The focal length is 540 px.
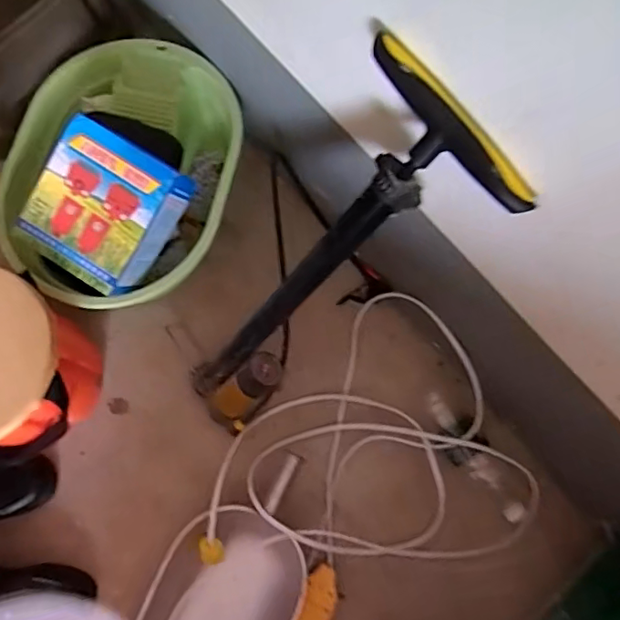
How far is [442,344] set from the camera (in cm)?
92.4

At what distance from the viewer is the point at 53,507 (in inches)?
34.25

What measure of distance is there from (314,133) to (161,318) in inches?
15.53

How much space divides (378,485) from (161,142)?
0.669 metres

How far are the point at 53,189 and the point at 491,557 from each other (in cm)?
84.3

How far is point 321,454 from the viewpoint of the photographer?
2.835ft

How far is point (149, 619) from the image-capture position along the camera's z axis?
2.631 ft

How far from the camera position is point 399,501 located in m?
0.828

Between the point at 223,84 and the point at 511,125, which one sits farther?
the point at 223,84

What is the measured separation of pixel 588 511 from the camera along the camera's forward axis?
0.841m

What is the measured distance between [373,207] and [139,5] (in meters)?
0.742

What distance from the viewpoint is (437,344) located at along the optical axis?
92.1 centimetres

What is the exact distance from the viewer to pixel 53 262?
2.624 feet

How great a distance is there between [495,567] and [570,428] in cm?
24.1

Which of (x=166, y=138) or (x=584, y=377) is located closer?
(x=584, y=377)

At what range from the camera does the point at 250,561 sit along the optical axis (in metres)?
0.804

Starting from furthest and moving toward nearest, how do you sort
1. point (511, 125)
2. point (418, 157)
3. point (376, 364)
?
point (376, 364)
point (511, 125)
point (418, 157)

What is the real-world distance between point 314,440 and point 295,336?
0.175 metres

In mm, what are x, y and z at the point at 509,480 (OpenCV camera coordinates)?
(302, 258, 826)

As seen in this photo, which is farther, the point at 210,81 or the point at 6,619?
the point at 210,81

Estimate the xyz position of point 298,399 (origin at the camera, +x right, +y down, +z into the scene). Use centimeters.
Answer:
(-1.9, 14.8, 89.9)

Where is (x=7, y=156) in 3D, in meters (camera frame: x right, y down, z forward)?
(-0.558, -0.284, 1.007)

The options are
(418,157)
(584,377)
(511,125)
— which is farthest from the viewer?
(511,125)
